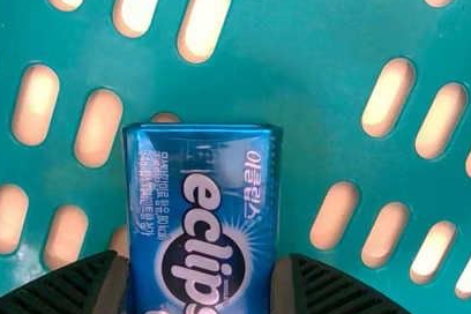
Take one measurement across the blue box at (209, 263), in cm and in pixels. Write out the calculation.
True span ≈ 3.6 cm
Edge pixels: (132, 263), (273, 263)
Span in pixels = 273 - 132 = 141 px
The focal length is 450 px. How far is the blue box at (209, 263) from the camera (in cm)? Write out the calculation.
Distance = focal length * true span / span in pixels = 450 * 3.6 / 141 = 11.5 cm
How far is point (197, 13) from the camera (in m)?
0.12
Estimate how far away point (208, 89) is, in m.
0.13
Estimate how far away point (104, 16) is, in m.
0.12
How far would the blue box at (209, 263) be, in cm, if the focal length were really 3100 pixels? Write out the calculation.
Distance = focal length * true span / span in pixels = 3100 * 3.6 / 141 = 79.1 cm
